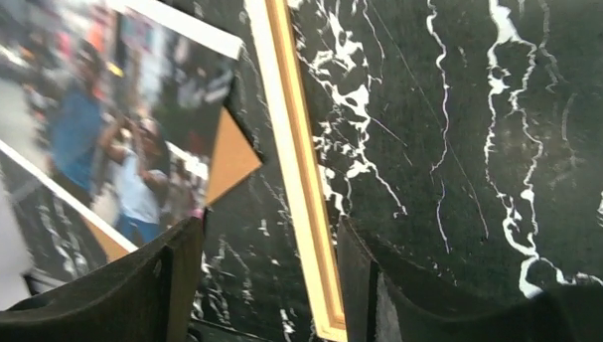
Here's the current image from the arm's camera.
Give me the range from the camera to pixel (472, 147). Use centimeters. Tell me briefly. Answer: The range from the camera to pixel (472, 147) is 27.2 centimeters.
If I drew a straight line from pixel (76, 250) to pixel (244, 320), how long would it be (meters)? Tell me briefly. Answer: Measured in 3D, the distance from pixel (76, 250) to pixel (244, 320) is 0.294 meters.
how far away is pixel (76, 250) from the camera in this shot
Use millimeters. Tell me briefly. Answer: Pixel (76, 250) appears at a camera distance of 589 millimeters.
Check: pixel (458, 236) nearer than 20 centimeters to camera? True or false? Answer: False
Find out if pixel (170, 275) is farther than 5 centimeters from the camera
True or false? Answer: True
